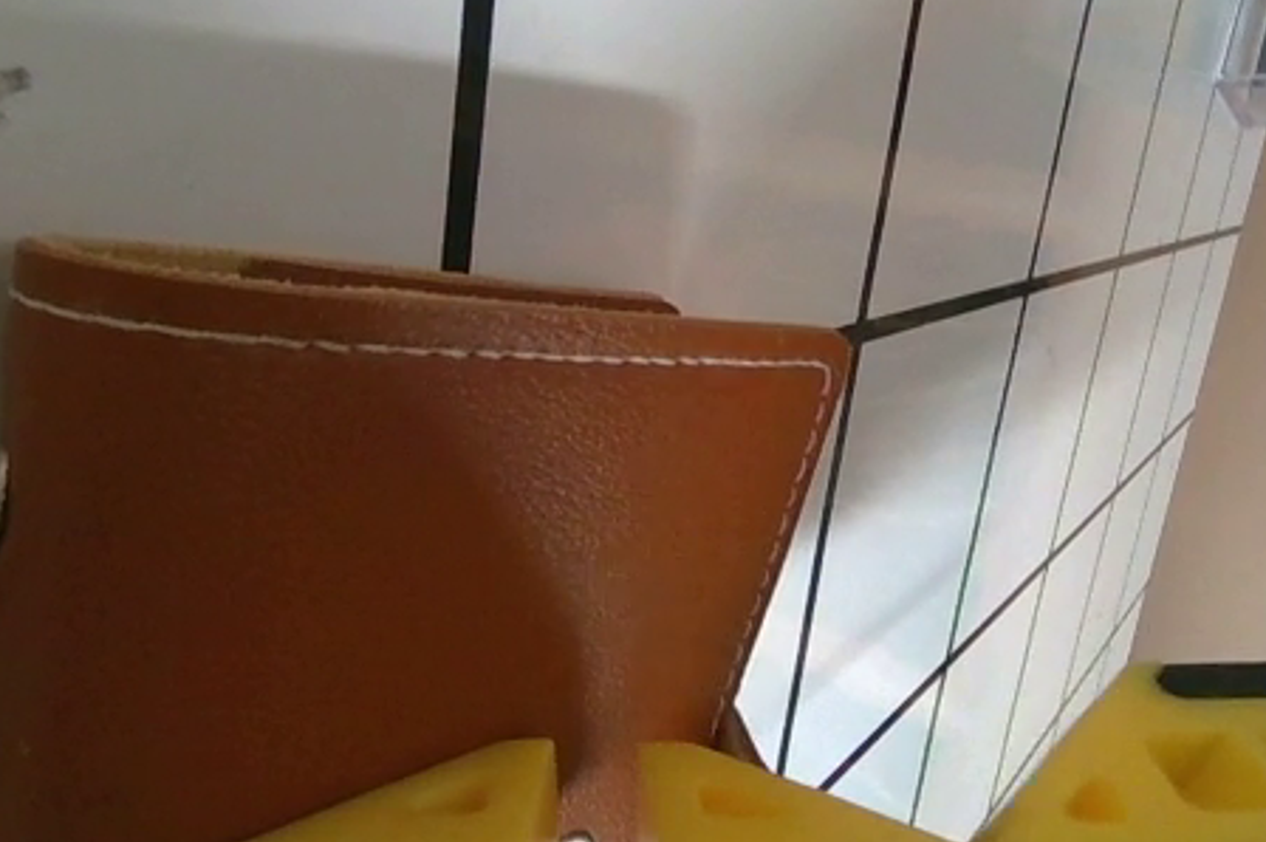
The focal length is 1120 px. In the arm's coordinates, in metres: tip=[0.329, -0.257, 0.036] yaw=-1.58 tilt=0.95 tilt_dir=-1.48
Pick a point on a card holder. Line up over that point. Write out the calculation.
Card holder: at (388, 521)
Spot straight below the gripper: (581, 784)
Gap right in the image ≈ -0.015 m
Gap up in the image ≈ 0.031 m
Image right, in the arm's axes = (cos(yaw), sin(yaw)) = (cos(-1.58), sin(-1.58)) = (-0.009, -1.000)
Image up, in the arm's axes = (-sin(yaw), cos(yaw)) = (1.000, -0.009)
Move = gap right * image right + gap up * image up = -0.015 * (-0.009, -1.000) + 0.031 * (1.000, -0.009) = (0.031, 0.015) m
Target = tip + move = (0.329, -0.257) + (0.031, 0.015) = (0.360, -0.242) m
Length of the move = sqrt(0.031^2 + 0.015^2) = 0.034 m
Lined up to begin with (within 0.02 m)? 0.034 >= 0.02, so no
